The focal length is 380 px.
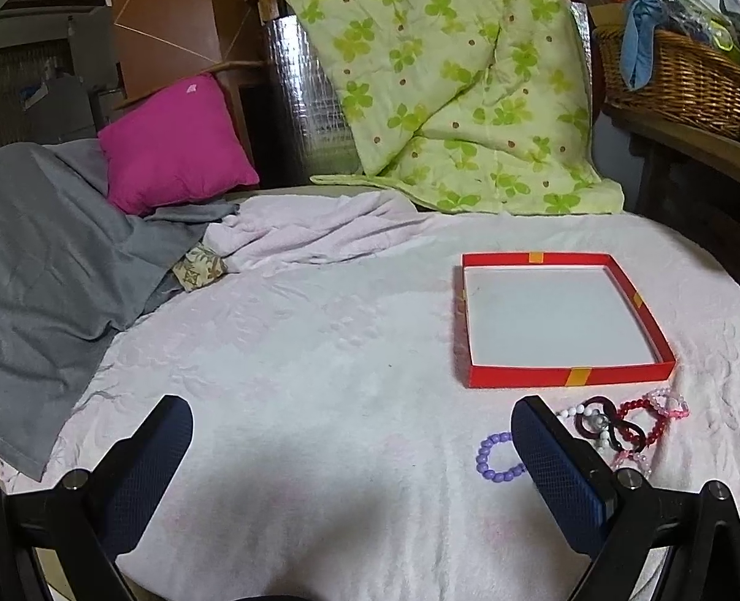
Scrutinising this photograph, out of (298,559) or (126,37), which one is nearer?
(298,559)

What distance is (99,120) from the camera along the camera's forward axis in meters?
3.215

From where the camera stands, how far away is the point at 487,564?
9.51 inches

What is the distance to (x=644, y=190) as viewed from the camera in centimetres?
102.5

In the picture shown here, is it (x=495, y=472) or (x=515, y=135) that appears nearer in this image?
(x=495, y=472)

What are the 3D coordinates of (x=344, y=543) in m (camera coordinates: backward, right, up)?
(-0.276, -0.019, -0.209)

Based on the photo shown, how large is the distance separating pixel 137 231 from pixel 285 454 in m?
0.615

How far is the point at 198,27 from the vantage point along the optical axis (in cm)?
76.3

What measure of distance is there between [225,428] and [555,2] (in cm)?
126.9

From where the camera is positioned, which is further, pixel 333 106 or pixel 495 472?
pixel 333 106

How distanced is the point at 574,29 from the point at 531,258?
31.86 inches

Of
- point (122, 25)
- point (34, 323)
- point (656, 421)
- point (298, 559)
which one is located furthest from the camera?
point (122, 25)

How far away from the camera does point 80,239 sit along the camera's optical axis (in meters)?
0.613

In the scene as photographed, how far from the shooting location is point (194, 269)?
0.711 metres

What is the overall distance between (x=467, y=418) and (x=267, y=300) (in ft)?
1.273

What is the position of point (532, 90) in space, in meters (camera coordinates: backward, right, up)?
(-0.902, 0.484, 0.606)

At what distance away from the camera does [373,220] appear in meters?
0.743

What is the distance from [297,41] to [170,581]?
1293mm

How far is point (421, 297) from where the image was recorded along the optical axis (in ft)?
1.842

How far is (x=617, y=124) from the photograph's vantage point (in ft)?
2.978

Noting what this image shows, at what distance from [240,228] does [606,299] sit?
0.718 m

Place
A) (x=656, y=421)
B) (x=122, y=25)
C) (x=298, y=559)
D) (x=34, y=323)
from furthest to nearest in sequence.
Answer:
1. (x=122, y=25)
2. (x=34, y=323)
3. (x=656, y=421)
4. (x=298, y=559)

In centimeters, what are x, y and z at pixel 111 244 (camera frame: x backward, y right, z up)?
(-66.9, -55.6, 12.0)
